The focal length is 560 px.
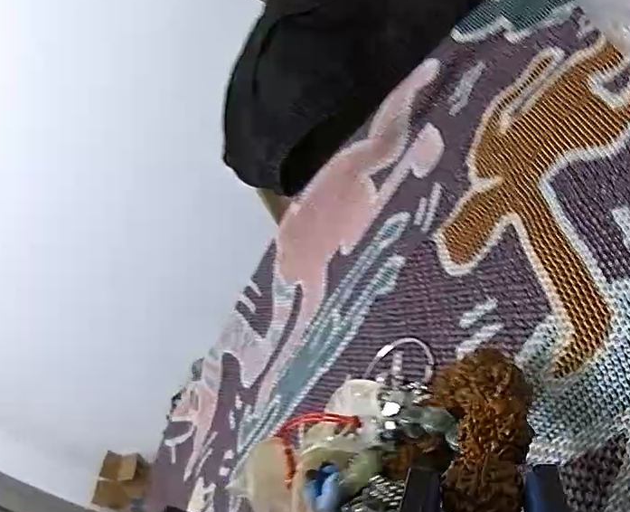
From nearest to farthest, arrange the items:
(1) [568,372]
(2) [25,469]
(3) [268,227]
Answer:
1. (1) [568,372]
2. (3) [268,227]
3. (2) [25,469]

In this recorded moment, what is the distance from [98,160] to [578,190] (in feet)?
6.027

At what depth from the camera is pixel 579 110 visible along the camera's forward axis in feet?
0.703

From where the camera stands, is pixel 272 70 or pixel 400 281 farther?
pixel 272 70

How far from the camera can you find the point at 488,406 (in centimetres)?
13.4

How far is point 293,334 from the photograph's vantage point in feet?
1.360

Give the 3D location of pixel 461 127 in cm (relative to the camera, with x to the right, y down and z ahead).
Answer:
(8.5, -7.9, 32.4)

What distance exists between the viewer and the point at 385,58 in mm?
588

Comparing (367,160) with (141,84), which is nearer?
(367,160)

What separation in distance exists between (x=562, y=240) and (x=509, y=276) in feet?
0.090

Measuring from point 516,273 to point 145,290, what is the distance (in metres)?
1.985

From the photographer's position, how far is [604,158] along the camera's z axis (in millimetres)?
184

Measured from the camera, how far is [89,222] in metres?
1.905

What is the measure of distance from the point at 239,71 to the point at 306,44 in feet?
0.421

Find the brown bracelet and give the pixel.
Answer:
(484, 433)

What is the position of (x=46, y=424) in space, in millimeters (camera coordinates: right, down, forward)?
(-1374, 736, 2444)

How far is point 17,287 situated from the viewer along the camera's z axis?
2041 millimetres

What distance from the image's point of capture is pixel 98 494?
2542mm
